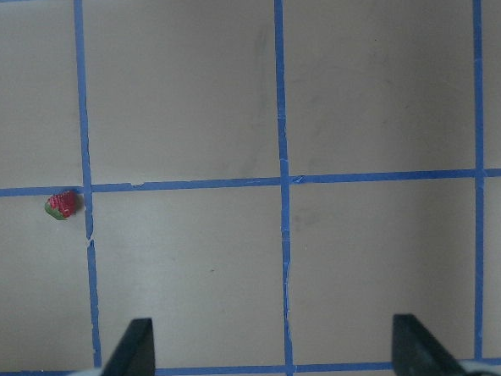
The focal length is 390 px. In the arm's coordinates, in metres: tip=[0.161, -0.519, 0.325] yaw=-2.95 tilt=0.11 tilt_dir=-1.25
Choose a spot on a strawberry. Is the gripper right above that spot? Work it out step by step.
Strawberry: at (62, 204)
Going straight down, the gripper lands at: (257, 232)
Error right in the picture: about -0.228 m
Error up in the picture: about 0.040 m
Picture right, in the arm's axes = (cos(yaw), sin(yaw)) = (cos(-2.95), sin(-2.95)) = (-0.982, -0.190)
Picture up, in the arm's axes = (-sin(yaw), cos(yaw)) = (0.190, -0.982)
Move = error right * picture right + error up * picture up = -0.228 * (-0.982, -0.190) + 0.040 * (0.190, -0.982) = (0.231, 0.004) m
Target = tip + move = (0.161, -0.519) + (0.231, 0.004) = (0.392, -0.515) m
Distance to move = sqrt(0.231^2 + 0.004^2) = 0.231 m
Lined up (within 0.02 m)? 0.231 >= 0.02, so no
